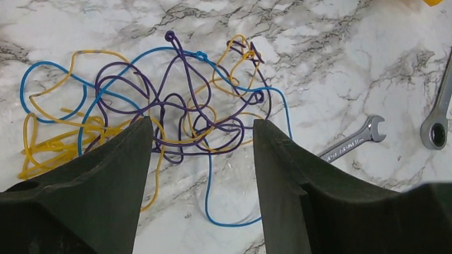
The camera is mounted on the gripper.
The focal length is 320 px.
Input: To find the wrench seen at <434, 129> in a copy of this photo flipped top-to-bottom, should you look on the right or left?
Output: Right.
Input: If you stood in front of the camera, facing it, which way, right or left, would you turn your head to look straight at the wrench seen at <434, 129>?
Output: Left.
